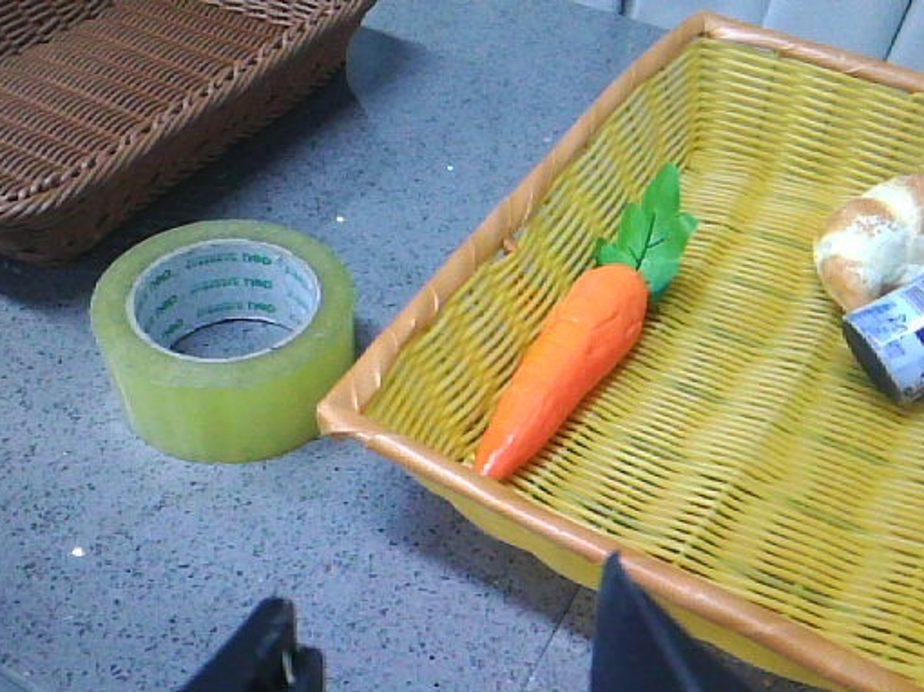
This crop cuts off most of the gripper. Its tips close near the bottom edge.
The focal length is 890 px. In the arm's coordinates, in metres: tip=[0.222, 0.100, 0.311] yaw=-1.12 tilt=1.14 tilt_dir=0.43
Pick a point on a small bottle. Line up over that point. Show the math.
Small bottle: pixel (914, 336)
Going straight down, the gripper lands: below the picture
Offset right in the picture ≈ 0.206 m
Offset up in the picture ≈ 0.235 m
Picture right, in the arm's axes = (cos(yaw), sin(yaw)) = (cos(-1.12), sin(-1.12)) = (0.436, -0.900)
Picture up, in the arm's axes = (-sin(yaw), cos(yaw)) = (0.900, 0.436)
Move = offset right × picture right + offset up × picture up = 0.206 × (0.436, -0.900) + 0.235 × (0.900, 0.436) = (0.301, -0.083) m
New position = tip + move = (0.222, 0.100) + (0.301, -0.083) = (0.523, 0.017) m
Length of the move = √(0.301² + (-0.083)²) = 0.312 m
Lined up before moving (within 0.02 m)? 0.312 ≥ 0.02, so no
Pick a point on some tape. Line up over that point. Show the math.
Tape: pixel (229, 408)
Going straight down, the gripper lands: below the picture
Offset right in the picture ≈ -0.083 m
Offset up in the picture ≈ 0.197 m
Picture right, in the arm's axes = (cos(yaw), sin(yaw)) = (cos(-1.12), sin(-1.12)) = (0.436, -0.900)
Picture up, in the arm's axes = (-sin(yaw), cos(yaw)) = (0.900, 0.436)
Move = offset right × picture right + offset up × picture up = -0.083 × (0.436, -0.900) + 0.197 × (0.900, 0.436) = (0.141, 0.161) m
New position = tip + move = (0.222, 0.100) + (0.141, 0.161) = (0.363, 0.261) m
Length of the move = √(0.141² + 0.161²) = 0.214 m
Lined up before moving (within 0.02 m)? 0.214 ≥ 0.02, so no
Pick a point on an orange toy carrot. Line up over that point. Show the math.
Orange toy carrot: pixel (591, 330)
Going straight down, the gripper lands: below the picture
Offset right in the picture ≈ 0.069 m
Offset up in the picture ≈ 0.240 m
Picture right, in the arm's axes = (cos(yaw), sin(yaw)) = (cos(-1.12), sin(-1.12)) = (0.436, -0.900)
Picture up, in the arm's axes = (-sin(yaw), cos(yaw)) = (0.900, 0.436)
Move = offset right × picture right + offset up × picture up = 0.069 × (0.436, -0.900) + 0.240 × (0.900, 0.436) = (0.246, 0.043) m
New position = tip + move = (0.222, 0.100) + (0.246, 0.043) = (0.468, 0.143) m
Length of the move = √(0.246² + 0.043²) = 0.250 m
Lined up before moving (within 0.02 m)? 0.250 ≥ 0.02, so no
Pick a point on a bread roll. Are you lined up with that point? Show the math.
Bread roll: pixel (908, 221)
Going straight down, the gripper lands: below the picture
Offset right in the picture ≈ 0.229 m
Offset up in the picture ≈ 0.309 m
Picture right, in the arm's axes = (cos(yaw), sin(yaw)) = (cos(-1.12), sin(-1.12)) = (0.436, -0.900)
Picture up, in the arm's axes = (-sin(yaw), cos(yaw)) = (0.900, 0.436)
Move = offset right × picture right + offset up × picture up = 0.229 × (0.436, -0.900) + 0.309 × (0.900, 0.436) = (0.378, -0.071) m
New position = tip + move = (0.222, 0.100) + (0.378, -0.071) = (0.600, 0.029) m
Length of the move = √(0.378² + (-0.071)²) = 0.385 m
Lined up (within 0.02 m)? 0.385 ≥ 0.02, so no
